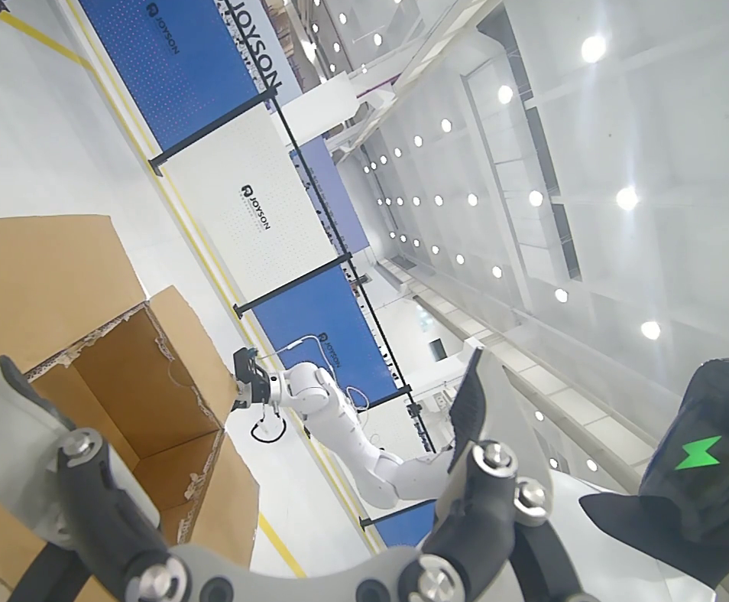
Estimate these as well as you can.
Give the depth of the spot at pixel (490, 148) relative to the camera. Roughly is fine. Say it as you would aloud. Six hundred eighty centimetres.
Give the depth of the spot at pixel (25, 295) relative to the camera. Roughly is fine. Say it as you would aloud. Twenty-five centimetres.
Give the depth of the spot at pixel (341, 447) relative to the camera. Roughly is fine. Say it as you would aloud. Eighty-one centimetres.
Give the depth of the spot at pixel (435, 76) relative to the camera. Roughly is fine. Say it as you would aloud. Seven hundred fifteen centimetres.
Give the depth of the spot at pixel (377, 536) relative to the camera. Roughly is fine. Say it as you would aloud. Three hundred ninety-eight centimetres.
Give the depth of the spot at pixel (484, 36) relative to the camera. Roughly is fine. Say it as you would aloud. Five hundred ninety-five centimetres.
